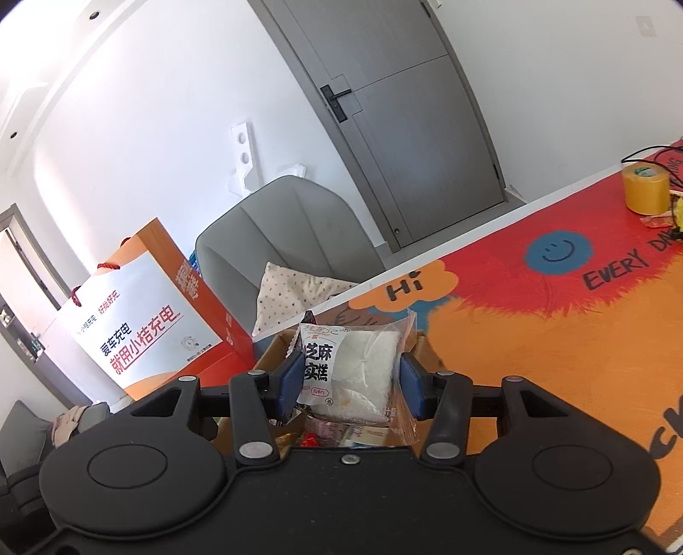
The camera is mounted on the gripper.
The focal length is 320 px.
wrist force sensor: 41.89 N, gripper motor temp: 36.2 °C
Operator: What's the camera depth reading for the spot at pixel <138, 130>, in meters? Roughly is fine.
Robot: 1.5
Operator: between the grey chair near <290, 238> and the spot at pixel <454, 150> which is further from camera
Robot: spot at pixel <454, 150>
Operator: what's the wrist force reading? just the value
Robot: 41.89 N
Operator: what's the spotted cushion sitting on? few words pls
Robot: the chair by the table
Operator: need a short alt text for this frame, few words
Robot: Gripper with a plastic-wrapped packet by a colourful table
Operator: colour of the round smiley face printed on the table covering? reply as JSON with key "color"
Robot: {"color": "blue"}
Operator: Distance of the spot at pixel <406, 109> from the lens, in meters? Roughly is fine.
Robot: 1.6
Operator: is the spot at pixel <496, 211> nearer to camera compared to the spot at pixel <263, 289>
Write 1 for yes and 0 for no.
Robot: 0
